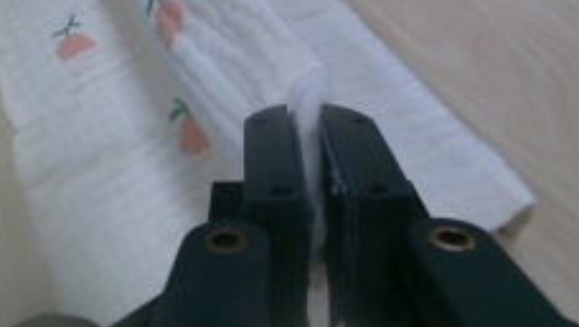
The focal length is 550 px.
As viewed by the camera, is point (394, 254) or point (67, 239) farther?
point (67, 239)

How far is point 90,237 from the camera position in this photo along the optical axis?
19.4 centimetres

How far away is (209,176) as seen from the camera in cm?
20.1

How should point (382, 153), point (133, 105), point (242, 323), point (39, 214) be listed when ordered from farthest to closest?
point (133, 105)
point (39, 214)
point (382, 153)
point (242, 323)

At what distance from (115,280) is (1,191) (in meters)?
0.064

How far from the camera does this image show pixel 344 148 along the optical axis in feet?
0.296

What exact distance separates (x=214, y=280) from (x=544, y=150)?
16.3 cm

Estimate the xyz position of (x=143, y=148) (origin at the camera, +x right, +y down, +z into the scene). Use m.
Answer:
(-0.057, -0.006, 0.210)

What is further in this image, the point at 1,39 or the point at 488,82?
the point at 1,39

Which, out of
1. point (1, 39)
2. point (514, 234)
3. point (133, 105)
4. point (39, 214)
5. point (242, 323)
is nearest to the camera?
point (242, 323)

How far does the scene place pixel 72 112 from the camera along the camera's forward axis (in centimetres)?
22.2

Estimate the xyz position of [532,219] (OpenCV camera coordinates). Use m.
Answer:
(0.077, 0.017, 0.182)

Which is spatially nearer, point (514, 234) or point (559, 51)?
point (514, 234)

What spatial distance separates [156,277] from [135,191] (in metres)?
0.035

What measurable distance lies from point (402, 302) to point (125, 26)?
207mm

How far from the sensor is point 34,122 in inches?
8.72

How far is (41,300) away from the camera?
0.603 ft

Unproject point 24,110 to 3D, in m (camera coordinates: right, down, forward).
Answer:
(-0.113, -0.023, 0.226)

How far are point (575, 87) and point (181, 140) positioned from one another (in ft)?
0.481

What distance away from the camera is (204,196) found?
0.645 feet

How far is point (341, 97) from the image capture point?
0.214 meters

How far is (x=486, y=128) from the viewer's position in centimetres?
20.0

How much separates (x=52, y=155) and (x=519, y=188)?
172 millimetres
